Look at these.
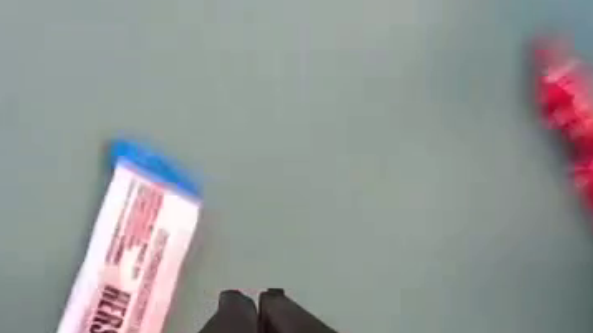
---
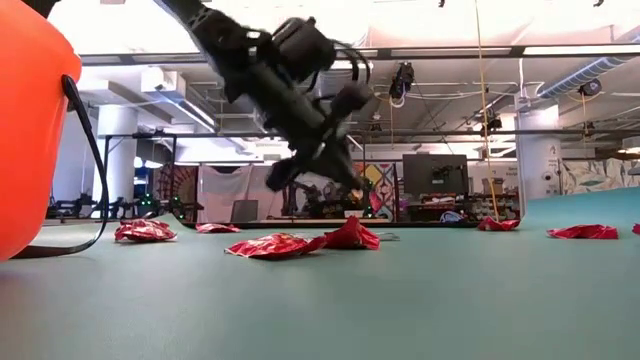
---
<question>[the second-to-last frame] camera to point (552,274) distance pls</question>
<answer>About 31.6 centimeters.</answer>
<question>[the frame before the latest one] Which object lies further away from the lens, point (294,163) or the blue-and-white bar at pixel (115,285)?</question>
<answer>Point (294,163).</answer>
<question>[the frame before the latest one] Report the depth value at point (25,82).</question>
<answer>About 14.7 centimeters.</answer>
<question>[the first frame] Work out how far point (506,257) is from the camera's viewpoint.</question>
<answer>About 28.9 centimeters.</answer>
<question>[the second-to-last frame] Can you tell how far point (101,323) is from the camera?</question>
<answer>About 14.3 centimeters.</answer>
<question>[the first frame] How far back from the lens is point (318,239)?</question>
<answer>About 20.8 centimeters.</answer>
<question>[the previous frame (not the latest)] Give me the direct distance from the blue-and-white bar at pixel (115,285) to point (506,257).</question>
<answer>About 21.2 centimeters.</answer>
